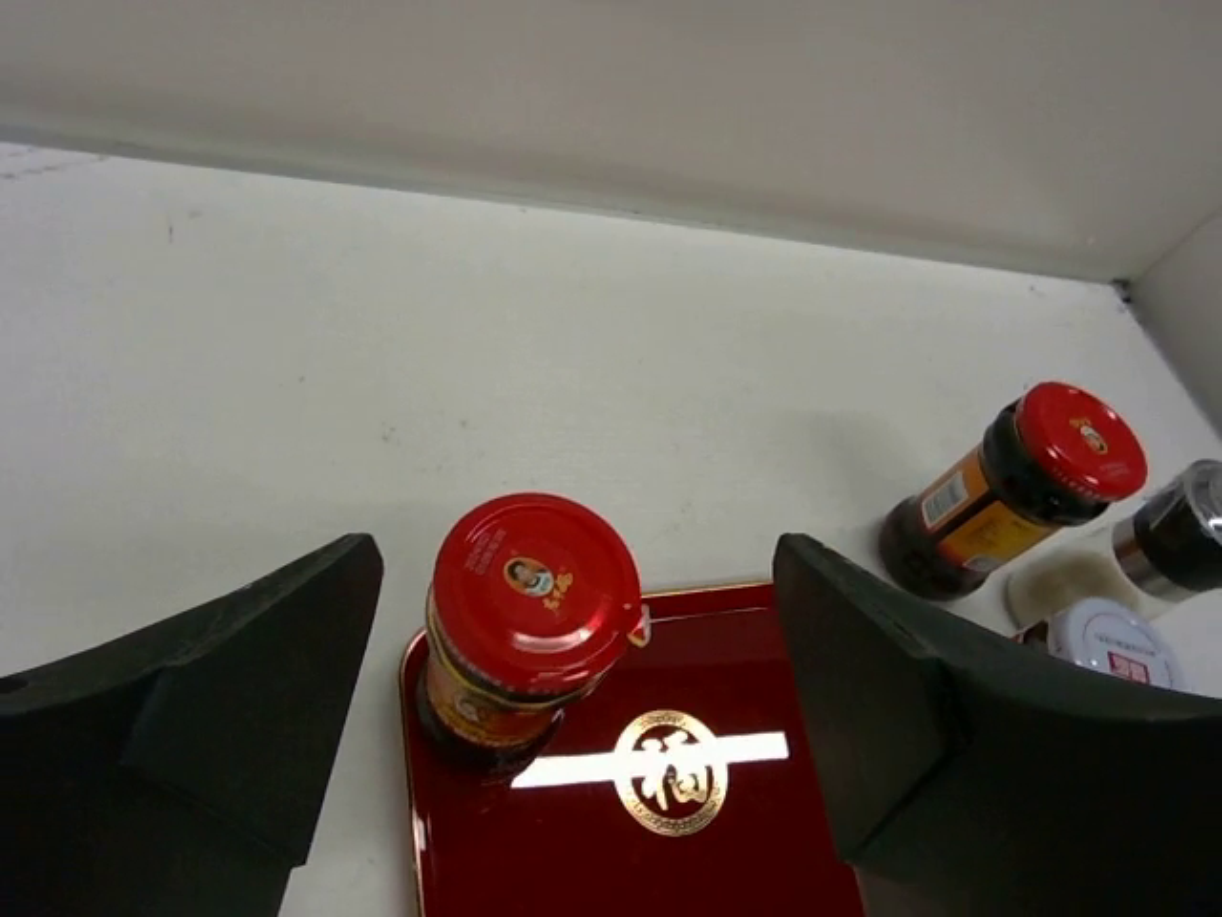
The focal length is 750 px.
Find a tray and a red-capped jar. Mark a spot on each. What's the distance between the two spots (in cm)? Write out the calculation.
Tray: pixel (684, 822), depth ~ 33.5 cm
Red-capped jar: pixel (1058, 457), depth ~ 33.7 cm
Difference across the image ~ 23.8 cm
Depth difference = 33.7 - 33.5 = 0.2 cm
Straight-line distance = sqrt(difference across the image**2 + depth difference**2) = sqrt(23.8**2 + 0.2**2) = 23.8 cm
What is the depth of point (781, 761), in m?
0.362
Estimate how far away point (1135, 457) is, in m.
0.351
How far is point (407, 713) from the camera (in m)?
0.315
